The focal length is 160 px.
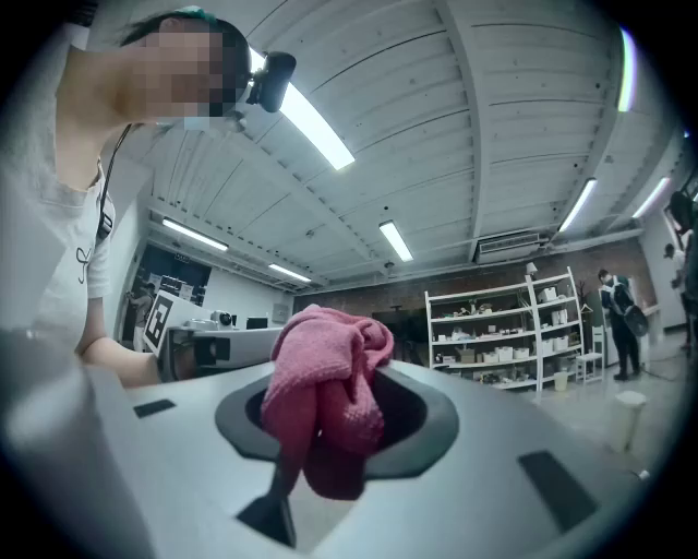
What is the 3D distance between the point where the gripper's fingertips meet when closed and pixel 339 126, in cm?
191.1

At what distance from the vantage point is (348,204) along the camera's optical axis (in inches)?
90.86

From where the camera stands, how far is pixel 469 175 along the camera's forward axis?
1588mm

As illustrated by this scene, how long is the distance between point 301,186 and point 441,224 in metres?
2.327

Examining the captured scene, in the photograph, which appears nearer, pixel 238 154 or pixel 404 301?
pixel 238 154

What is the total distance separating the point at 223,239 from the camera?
9.335 feet

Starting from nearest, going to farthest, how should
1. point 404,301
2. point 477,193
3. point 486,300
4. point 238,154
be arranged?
point 238,154
point 477,193
point 486,300
point 404,301

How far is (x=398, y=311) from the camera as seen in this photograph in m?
3.681

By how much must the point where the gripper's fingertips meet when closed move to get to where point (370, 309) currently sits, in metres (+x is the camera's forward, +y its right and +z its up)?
(4.423, 0.691, -0.833)

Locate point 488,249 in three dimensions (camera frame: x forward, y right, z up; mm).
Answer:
(2621, 2794, 559)

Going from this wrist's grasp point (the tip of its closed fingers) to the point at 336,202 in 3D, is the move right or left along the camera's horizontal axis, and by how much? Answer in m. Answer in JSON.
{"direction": "left", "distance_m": 0.129}

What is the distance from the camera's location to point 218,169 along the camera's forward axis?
1.565 m

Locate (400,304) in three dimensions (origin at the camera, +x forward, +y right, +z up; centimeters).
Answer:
(408.9, 141.5, -67.4)

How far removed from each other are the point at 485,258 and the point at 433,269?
4.079 ft

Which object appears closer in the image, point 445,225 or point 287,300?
point 445,225

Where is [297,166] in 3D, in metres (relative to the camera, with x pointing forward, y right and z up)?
(1.685, -0.572, 1.314)

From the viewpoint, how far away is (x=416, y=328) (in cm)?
333.3

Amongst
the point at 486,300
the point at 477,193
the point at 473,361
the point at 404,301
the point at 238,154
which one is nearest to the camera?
the point at 238,154

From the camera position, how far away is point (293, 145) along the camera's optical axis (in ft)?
4.703

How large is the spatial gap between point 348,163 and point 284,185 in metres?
0.893

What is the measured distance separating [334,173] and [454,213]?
1950mm

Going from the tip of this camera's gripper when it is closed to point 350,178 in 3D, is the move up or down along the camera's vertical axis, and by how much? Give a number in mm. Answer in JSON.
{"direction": "up", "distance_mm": 1292}

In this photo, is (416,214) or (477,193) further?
(416,214)

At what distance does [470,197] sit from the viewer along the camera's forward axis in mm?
1901

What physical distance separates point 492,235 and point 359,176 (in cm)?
256.5

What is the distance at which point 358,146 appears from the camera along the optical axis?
146.7cm

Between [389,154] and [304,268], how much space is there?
363.3 cm
